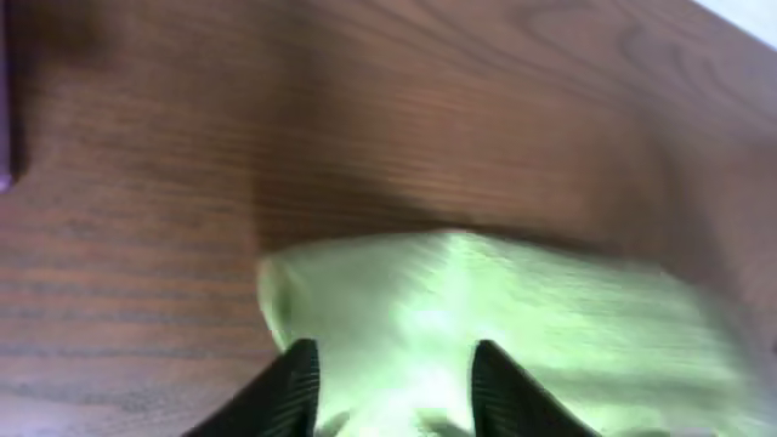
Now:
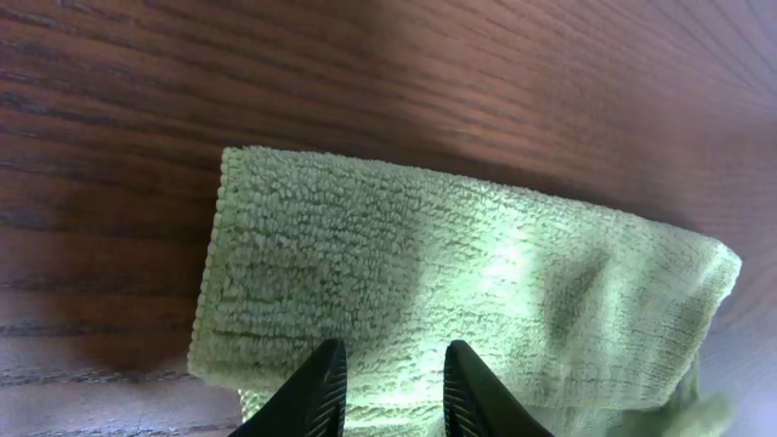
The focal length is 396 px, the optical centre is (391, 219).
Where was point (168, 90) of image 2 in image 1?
[208, 175]
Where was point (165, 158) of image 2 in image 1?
[207, 209]
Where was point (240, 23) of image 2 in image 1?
[243, 137]
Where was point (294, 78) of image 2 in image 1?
[273, 161]
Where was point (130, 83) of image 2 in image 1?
[190, 173]
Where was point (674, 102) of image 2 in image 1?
[568, 141]
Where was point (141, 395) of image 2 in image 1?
[198, 334]
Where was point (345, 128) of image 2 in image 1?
[305, 185]
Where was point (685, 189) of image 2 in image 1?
[594, 205]
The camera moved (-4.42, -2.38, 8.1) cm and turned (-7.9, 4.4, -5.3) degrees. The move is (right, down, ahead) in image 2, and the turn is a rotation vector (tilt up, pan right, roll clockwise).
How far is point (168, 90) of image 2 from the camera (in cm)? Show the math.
In image 1: (208, 175)
Lens distortion: small
Corrected for the turn = (208, 175) rotated by (7.9, -4.4, 5.3) degrees = (172, 96)
Disparity in y = 96 − 90 = 6 px, too small to triangulate
Depth ≈ 9.2 cm
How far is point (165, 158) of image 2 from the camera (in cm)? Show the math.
In image 1: (207, 209)
Lens distortion: small
Corrected for the turn = (207, 209) rotated by (7.9, -4.4, 5.3) degrees = (170, 133)
Disparity in y = 133 − 158 = -25 px
Pixels from centre = 133 − 219 = -86 px
Depth = (focal length × move down − pixels from centre × move ahead) ÷ disparity = (396 × (-2.38) − (-86) × 8.1) ÷ (-25) = (-942.48 − (-696.6)) ÷ (-25) = -245.88 ÷ (-25) = 9.8 cm
